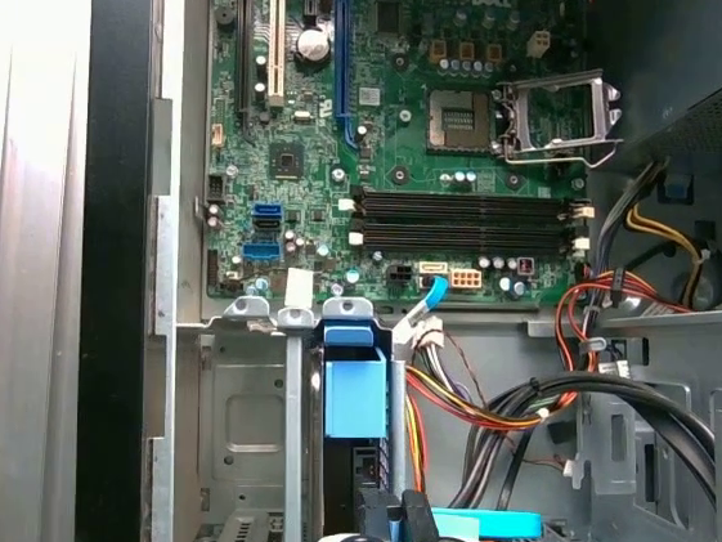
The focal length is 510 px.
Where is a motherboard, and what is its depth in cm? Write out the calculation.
Pixel: (362, 170)
Endpoints: (210, 153), (569, 153)
Size in pixels = 569 − 210 = 359 px
Real size ≈ 23.2 cm
Depth = focal length × real size / size in pixels = 510 × 23.2 / 359 = 33.0 cm
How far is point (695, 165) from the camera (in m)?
0.344
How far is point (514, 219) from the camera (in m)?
0.331
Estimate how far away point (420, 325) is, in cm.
32.9
